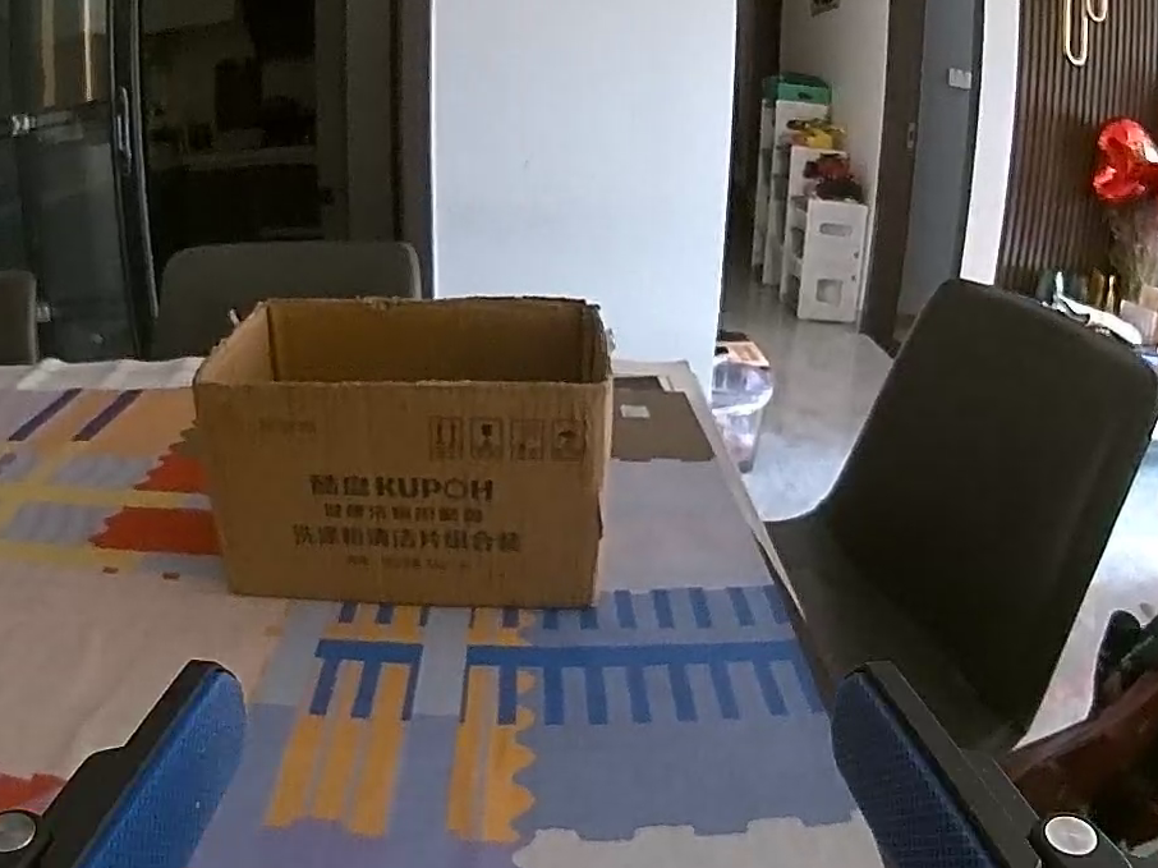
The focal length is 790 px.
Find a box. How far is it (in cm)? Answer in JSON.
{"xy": [396, 451], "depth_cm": 41.9}
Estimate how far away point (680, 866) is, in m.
0.303
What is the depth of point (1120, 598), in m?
1.599
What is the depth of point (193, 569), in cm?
49.8
